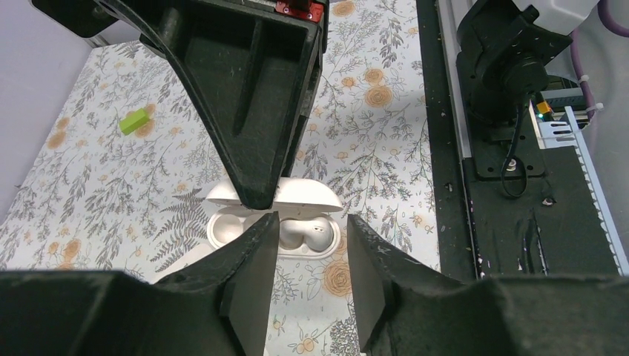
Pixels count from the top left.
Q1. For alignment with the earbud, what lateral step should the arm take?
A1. 0.006 meters left

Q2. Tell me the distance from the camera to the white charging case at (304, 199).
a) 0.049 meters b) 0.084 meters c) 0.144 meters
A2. c

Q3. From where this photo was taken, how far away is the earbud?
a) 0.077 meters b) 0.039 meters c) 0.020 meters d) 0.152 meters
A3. d

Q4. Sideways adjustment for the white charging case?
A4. 0.003 meters left

